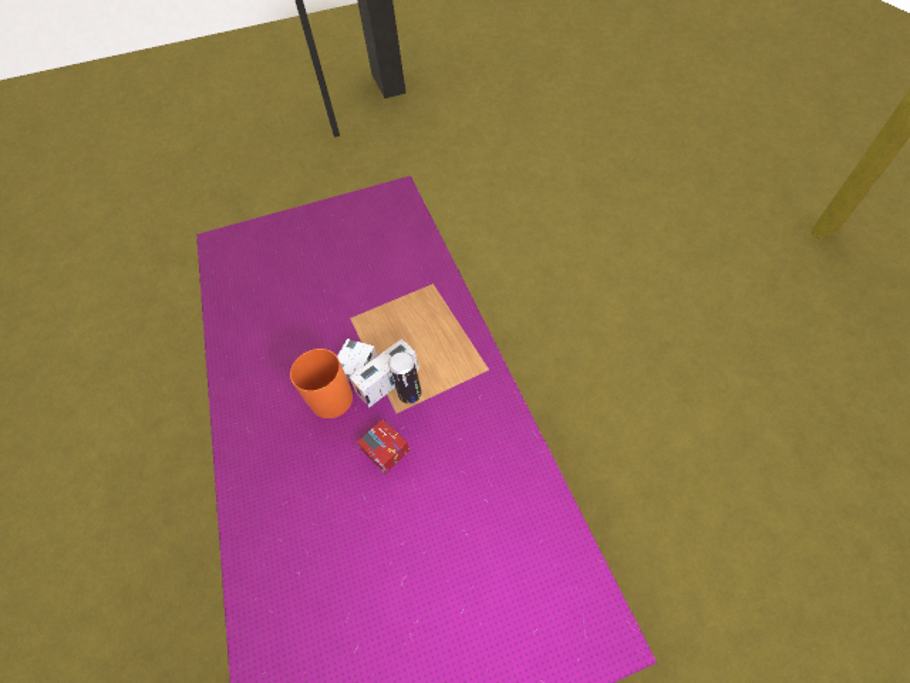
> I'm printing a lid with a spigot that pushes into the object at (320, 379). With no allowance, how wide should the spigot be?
97 millimetres.
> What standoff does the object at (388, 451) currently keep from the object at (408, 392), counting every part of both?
66 millimetres.
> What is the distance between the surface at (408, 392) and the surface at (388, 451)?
132 millimetres.
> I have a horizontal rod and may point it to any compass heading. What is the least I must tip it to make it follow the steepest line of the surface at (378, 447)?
0°.
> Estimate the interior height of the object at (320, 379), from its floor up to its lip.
124 millimetres.
